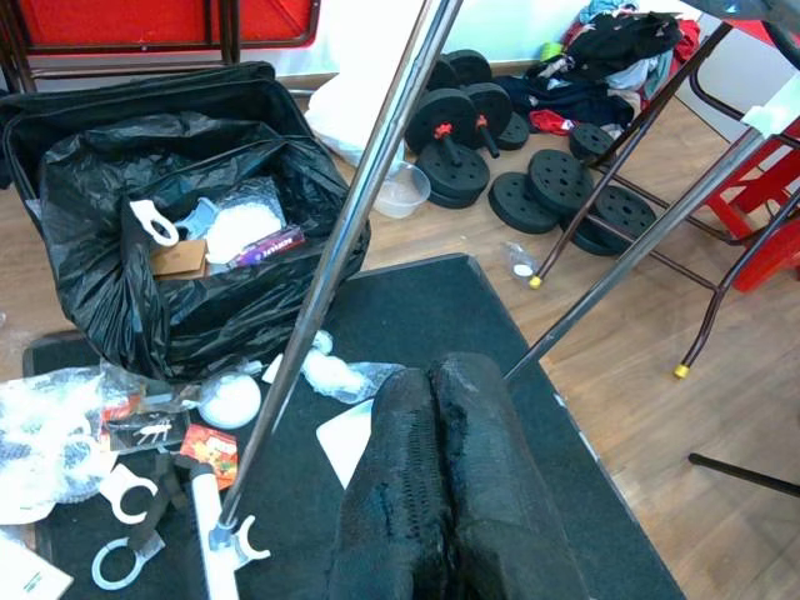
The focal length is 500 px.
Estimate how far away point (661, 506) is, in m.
0.98
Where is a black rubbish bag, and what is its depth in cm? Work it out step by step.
Location: (179, 143)
Edges: (50, 261), (343, 181)
Apparent span = √((343 − 50)² + (261 − 181)²) = 304 px
True span ≈ 43.9 cm
Distance from the camera = focal length × true span ÷ apparent span = 500 × 43.9 ÷ 304 = 72.2 cm
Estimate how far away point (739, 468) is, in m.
0.98
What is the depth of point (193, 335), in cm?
73.1
